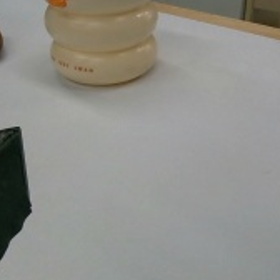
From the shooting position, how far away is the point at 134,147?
0.26m

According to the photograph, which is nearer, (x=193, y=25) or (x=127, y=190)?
(x=127, y=190)

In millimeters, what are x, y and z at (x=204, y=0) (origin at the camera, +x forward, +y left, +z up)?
(1525, -279, 605)

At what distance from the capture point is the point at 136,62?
32.3 cm

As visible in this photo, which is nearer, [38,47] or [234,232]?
[234,232]

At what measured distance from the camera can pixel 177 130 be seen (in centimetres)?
27.2

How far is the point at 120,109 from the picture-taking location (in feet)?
0.98

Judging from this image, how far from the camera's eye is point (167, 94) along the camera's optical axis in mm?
316

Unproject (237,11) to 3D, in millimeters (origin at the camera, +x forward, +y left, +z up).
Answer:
(1466, -409, 542)

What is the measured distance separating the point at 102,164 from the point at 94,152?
14 millimetres

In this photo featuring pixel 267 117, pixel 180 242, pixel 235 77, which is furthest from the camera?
pixel 235 77

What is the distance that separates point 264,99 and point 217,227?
14.8cm

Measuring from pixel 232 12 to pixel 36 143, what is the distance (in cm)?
140.9

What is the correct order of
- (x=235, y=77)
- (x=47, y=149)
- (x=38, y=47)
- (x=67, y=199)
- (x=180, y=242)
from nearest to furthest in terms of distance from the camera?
(x=180, y=242)
(x=67, y=199)
(x=47, y=149)
(x=235, y=77)
(x=38, y=47)

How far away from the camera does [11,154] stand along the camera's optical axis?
0.264 ft

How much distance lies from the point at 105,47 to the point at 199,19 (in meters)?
0.25

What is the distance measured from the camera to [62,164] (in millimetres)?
247

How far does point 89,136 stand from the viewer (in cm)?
27.1

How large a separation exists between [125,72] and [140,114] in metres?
0.05

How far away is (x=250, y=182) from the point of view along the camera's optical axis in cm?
22.4

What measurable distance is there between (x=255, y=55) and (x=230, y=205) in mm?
220

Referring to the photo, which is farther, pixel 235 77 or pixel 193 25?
pixel 193 25

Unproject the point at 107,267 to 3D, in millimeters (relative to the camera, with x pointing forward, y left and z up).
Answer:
(183, 16, -62)
